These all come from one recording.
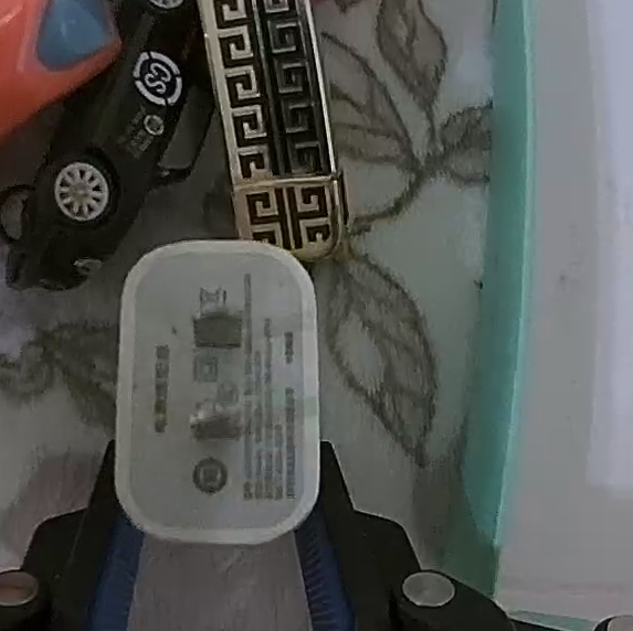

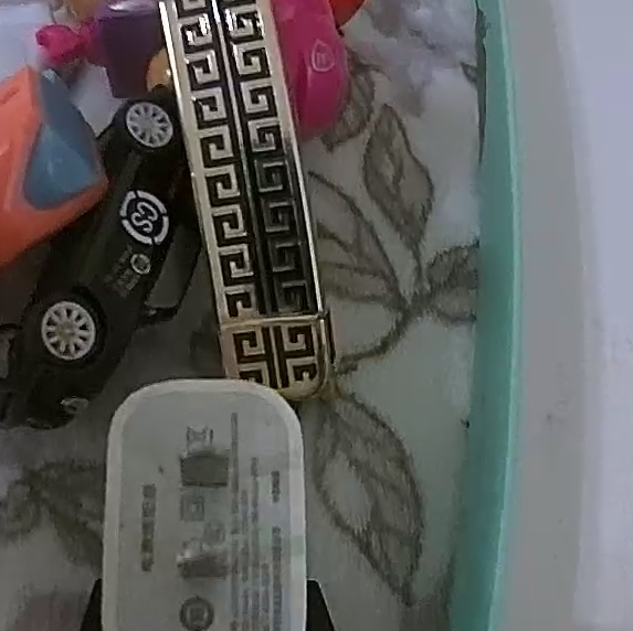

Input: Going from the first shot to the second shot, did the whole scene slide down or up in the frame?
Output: Down
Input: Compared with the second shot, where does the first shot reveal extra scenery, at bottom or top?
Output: Bottom
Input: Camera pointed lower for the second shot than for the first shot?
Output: No
